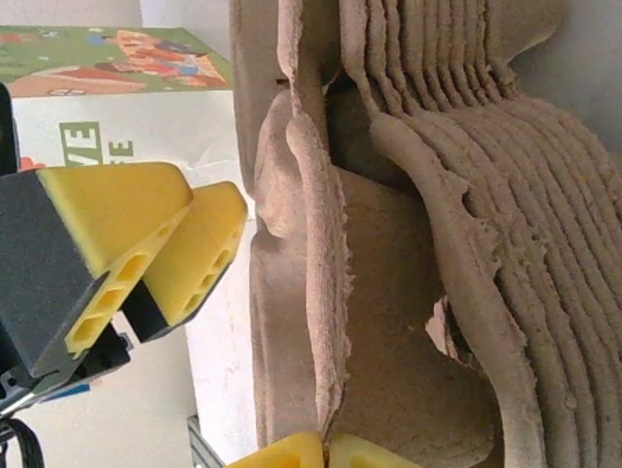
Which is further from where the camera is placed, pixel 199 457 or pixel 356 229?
pixel 199 457

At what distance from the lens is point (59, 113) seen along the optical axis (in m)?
0.348

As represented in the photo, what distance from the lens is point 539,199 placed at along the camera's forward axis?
0.119 m

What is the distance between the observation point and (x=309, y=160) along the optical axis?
3.91 inches

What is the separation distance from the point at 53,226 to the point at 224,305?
0.423 m

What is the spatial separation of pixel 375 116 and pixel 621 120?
0.095 metres

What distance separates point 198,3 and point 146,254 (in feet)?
1.323

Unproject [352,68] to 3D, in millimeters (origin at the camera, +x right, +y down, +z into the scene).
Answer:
(10, -38, 129)

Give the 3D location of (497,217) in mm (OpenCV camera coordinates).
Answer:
(39, -3, 113)

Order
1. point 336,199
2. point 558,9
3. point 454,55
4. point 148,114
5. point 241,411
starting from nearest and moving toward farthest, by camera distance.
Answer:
point 336,199 → point 454,55 → point 558,9 → point 148,114 → point 241,411

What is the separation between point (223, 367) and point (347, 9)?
1.738 feet

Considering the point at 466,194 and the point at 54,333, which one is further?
the point at 54,333

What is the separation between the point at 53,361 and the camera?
0.159 meters

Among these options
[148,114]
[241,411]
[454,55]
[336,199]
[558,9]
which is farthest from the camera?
[241,411]

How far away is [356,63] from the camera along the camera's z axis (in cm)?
12.8

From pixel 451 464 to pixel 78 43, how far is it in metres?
0.463

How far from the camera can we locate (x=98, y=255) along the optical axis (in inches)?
5.88

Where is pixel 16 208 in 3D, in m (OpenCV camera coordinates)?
(-0.082, -0.007, 0.154)

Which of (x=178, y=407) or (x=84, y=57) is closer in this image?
(x=84, y=57)

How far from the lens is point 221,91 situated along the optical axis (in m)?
0.392

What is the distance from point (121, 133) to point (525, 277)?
319 mm

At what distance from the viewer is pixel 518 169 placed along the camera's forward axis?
0.121m

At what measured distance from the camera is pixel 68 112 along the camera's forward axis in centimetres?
35.0
